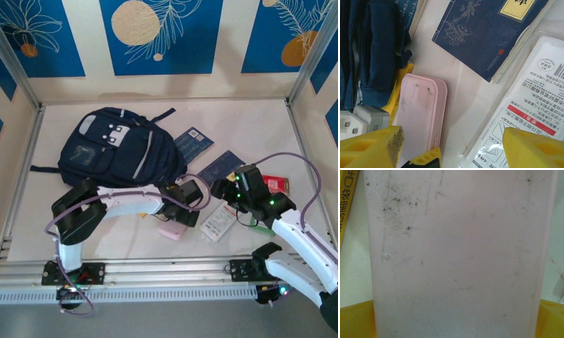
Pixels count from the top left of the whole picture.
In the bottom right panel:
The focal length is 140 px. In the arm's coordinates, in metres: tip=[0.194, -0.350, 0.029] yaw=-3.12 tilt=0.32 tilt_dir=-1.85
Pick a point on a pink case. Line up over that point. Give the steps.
Pink case: at (455, 258)
Going straight down, the gripper lands at: (454, 305)
Error right in the picture ≈ -0.001 m
Error up in the picture ≈ 0.036 m
Picture right, in the arm's axes = (cos(yaw), sin(yaw)) = (cos(-3.12), sin(-3.12)) = (-1.000, -0.022)
Picture up, in the arm's axes = (-sin(yaw), cos(yaw)) = (0.022, -1.000)
Move = error right × picture right + error up × picture up = -0.001 × (-1.000, -0.022) + 0.036 × (0.022, -1.000) = (0.002, -0.036) m
Target = tip + move = (0.194, -0.350) + (0.002, -0.036) = (0.196, -0.386) m
Distance to move = √(0.002² + (-0.036)²) = 0.036 m
Lined up to begin with (within 0.02 m)? 0.036 ≥ 0.02, so no
